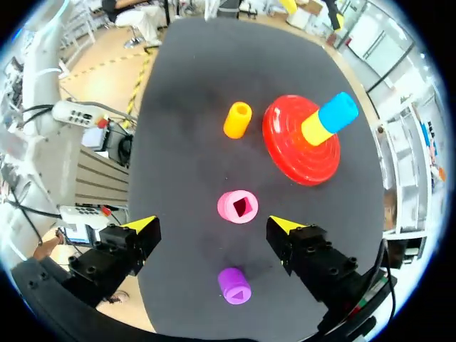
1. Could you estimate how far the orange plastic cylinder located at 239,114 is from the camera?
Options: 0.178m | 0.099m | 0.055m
0.178m
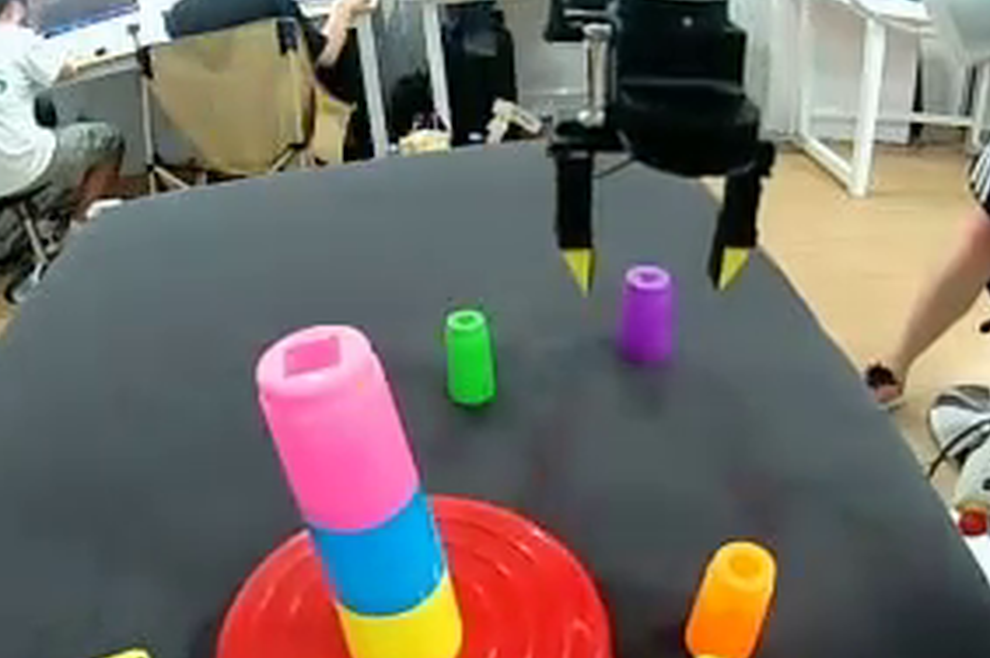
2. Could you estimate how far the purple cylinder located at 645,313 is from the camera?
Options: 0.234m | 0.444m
0.444m
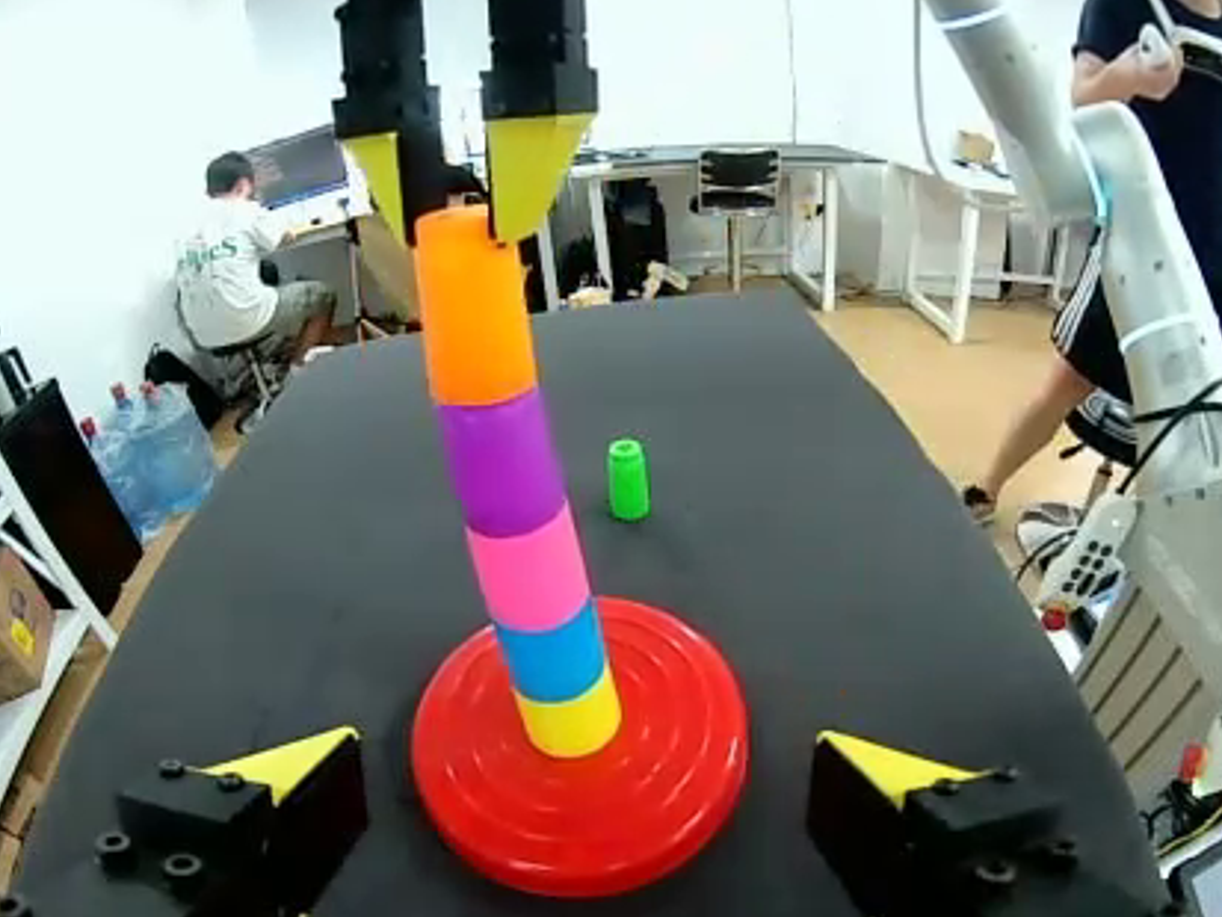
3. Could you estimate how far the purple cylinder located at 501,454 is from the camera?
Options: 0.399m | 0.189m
0.189m
